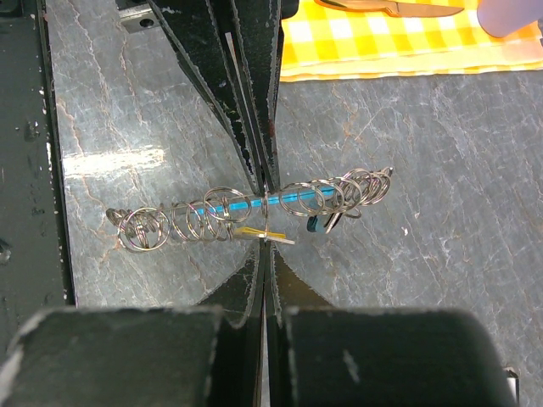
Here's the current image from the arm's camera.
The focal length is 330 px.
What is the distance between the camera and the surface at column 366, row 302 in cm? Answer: 36.3 cm
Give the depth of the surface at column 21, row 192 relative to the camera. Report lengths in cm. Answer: 29.4 cm
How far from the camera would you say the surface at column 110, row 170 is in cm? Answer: 31.5 cm
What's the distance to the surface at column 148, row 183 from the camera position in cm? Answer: 32.2 cm
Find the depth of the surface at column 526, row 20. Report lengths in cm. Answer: 41.3 cm
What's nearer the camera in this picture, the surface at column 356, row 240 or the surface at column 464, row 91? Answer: the surface at column 356, row 240
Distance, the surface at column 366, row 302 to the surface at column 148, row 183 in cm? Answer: 26.1 cm
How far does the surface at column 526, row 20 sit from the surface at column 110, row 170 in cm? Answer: 52.3 cm
